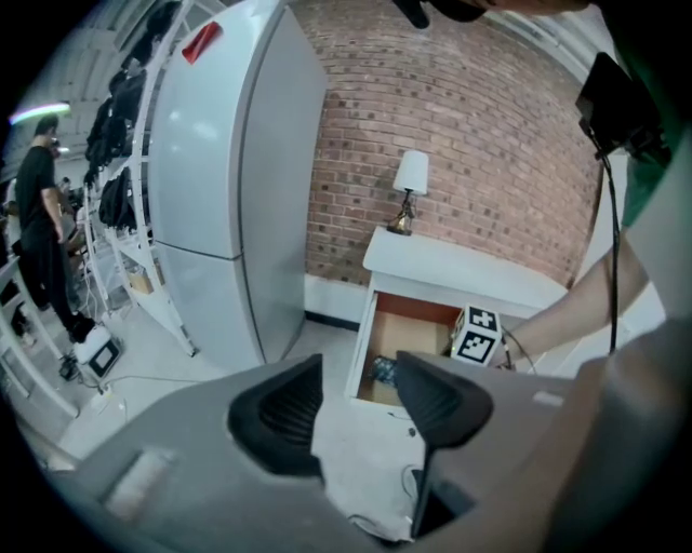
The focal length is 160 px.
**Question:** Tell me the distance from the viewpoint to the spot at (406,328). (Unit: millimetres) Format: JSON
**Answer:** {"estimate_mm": 492}

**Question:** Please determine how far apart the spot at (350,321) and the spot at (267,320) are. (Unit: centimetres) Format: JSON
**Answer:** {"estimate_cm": 58.5}

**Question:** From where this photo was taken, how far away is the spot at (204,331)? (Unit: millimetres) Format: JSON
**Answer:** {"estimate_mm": 533}

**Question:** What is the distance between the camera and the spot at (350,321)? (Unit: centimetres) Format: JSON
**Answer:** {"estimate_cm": 107.3}

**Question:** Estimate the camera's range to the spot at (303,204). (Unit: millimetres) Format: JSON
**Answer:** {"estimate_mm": 742}

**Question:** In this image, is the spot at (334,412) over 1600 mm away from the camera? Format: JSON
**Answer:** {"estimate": false}

